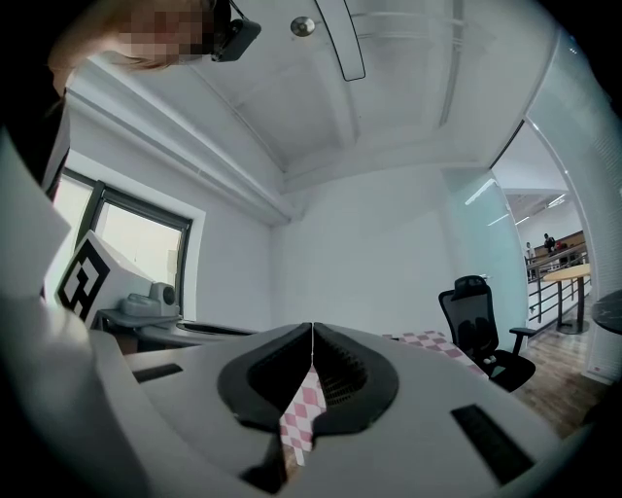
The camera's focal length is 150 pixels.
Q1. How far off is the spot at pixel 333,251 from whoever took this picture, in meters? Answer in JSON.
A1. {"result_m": 1.721}

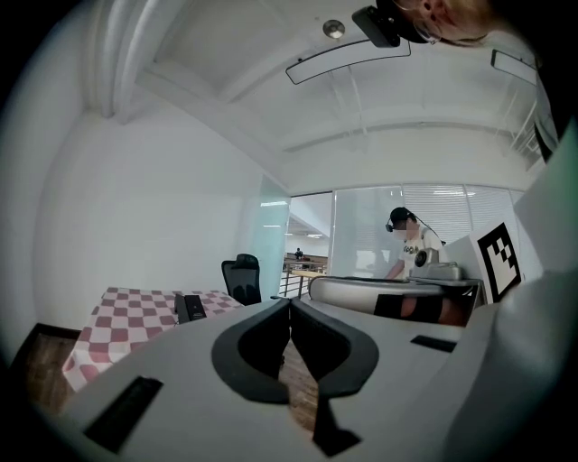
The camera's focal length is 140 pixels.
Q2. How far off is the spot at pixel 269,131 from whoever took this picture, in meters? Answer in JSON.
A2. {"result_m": 2.381}

